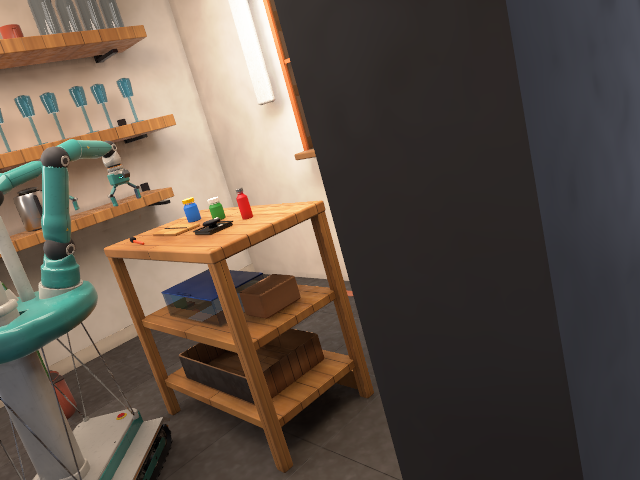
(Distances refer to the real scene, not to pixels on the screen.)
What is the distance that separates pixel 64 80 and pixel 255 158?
1449mm

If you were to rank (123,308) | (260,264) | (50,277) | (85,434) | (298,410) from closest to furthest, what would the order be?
(50,277) → (298,410) → (85,434) → (123,308) → (260,264)

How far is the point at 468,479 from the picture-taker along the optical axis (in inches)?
8.84

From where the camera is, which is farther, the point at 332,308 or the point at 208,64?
the point at 208,64

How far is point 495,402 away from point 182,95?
173.17 inches

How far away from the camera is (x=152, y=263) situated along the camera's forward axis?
406.6 cm

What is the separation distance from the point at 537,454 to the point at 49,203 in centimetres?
200.8

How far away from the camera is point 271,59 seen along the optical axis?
141.68 inches

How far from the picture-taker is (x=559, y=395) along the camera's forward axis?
0.177 m

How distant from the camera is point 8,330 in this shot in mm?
1708

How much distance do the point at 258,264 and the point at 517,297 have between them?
452.7cm

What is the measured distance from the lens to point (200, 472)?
215.1 centimetres

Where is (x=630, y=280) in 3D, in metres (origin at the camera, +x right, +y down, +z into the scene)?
(0.132, 0.017, 0.219)

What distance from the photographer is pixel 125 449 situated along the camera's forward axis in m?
2.158

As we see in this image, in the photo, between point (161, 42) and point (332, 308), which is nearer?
point (332, 308)

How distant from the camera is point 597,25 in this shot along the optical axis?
0.192 metres

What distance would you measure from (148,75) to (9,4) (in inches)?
38.91

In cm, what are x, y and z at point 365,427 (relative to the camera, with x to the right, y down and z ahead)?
(18.9, 77.9, 214.5)

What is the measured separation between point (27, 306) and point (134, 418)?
703mm

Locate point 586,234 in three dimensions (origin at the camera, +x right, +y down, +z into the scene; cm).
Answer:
(9.5, -0.2, 18.5)

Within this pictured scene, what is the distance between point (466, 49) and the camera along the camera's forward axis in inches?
6.13

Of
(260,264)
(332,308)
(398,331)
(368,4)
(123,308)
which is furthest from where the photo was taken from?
(260,264)

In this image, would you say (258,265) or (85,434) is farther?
(258,265)
